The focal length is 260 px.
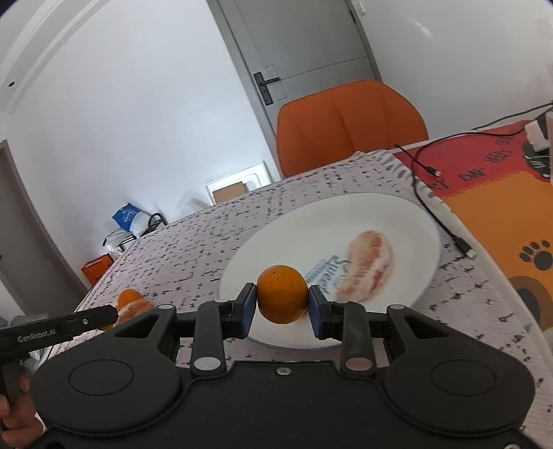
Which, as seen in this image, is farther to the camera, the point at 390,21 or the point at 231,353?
the point at 390,21

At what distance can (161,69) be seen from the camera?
55.16 inches

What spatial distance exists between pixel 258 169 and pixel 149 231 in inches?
38.21

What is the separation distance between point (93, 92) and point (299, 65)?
1.627 meters

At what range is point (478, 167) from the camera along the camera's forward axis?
1.045 ft

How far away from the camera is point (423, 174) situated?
1.180 feet

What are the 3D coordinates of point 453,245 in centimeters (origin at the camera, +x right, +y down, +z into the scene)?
(16.2, 1.7, 20.9)

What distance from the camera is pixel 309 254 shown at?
0.925 ft

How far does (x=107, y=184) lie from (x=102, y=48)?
1173mm

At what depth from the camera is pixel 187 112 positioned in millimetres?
1566

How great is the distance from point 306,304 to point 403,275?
0.350ft

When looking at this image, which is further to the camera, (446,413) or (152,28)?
(152,28)

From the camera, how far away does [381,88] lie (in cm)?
69.9

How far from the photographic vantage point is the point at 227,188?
5.884 ft

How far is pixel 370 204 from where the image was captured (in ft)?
0.900

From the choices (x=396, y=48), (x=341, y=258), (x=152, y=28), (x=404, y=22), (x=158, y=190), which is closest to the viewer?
(x=341, y=258)

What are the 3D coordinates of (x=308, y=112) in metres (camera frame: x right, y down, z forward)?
(0.075, -0.355, 0.735)

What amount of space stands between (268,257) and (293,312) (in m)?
0.158

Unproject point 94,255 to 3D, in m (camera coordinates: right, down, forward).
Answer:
(-1.970, 0.277, 2.136)

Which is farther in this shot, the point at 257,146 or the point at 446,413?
the point at 257,146

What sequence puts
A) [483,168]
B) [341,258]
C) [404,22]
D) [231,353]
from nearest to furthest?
[231,353], [341,258], [483,168], [404,22]

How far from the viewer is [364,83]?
72.5 centimetres

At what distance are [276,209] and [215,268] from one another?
0.147m
